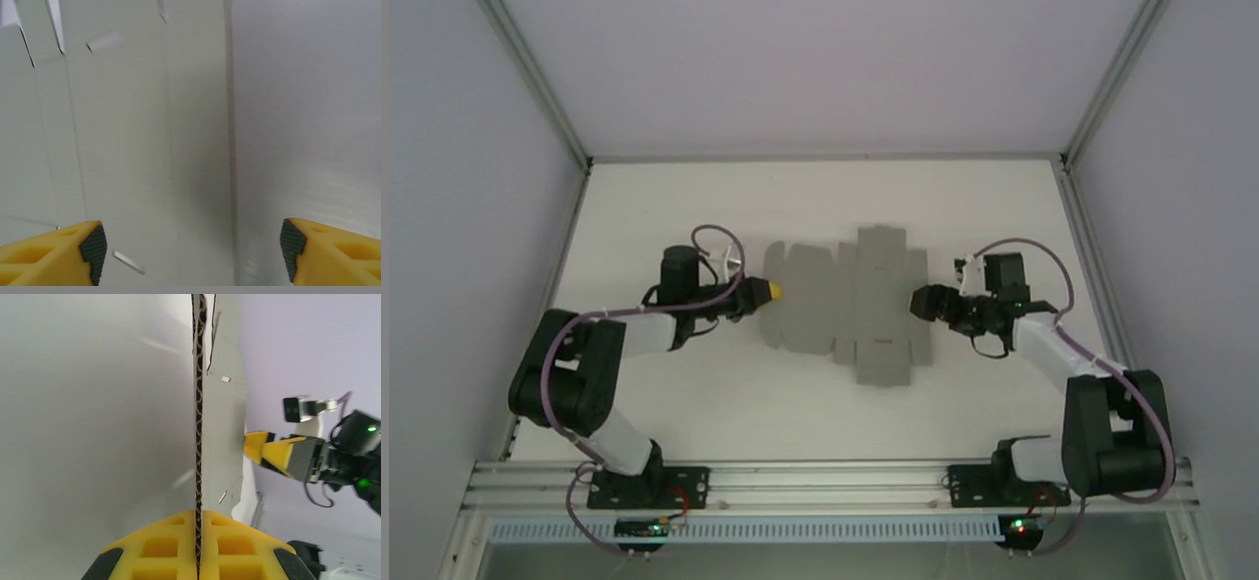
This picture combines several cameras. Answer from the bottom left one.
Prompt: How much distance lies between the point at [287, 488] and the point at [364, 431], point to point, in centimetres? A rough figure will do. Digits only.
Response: 47

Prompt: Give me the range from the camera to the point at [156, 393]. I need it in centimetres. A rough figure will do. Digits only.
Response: 28

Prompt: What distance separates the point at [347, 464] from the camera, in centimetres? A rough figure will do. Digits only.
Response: 33

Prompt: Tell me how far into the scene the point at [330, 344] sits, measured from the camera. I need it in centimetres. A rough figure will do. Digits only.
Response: 57

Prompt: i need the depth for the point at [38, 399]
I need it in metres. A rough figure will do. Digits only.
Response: 0.15

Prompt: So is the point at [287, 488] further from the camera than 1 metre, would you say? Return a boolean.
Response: False

